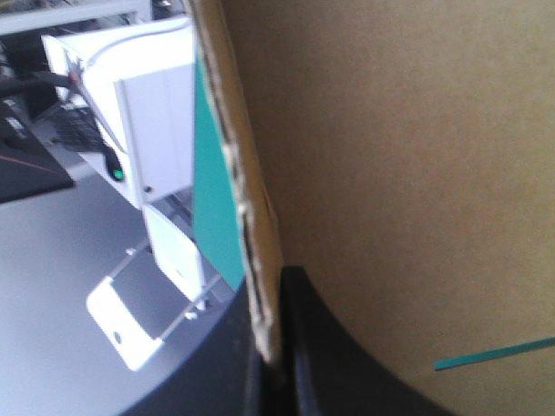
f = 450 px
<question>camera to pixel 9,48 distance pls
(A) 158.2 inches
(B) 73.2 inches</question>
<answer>B</answer>
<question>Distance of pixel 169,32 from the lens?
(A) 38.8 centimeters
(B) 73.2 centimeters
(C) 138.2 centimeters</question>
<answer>C</answer>
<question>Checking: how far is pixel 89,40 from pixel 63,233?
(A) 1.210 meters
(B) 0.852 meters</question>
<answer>B</answer>
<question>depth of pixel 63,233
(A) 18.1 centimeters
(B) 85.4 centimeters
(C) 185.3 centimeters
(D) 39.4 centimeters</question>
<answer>C</answer>
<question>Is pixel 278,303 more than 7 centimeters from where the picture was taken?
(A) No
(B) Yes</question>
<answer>B</answer>
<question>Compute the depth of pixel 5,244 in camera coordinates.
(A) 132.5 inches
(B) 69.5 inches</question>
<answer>B</answer>
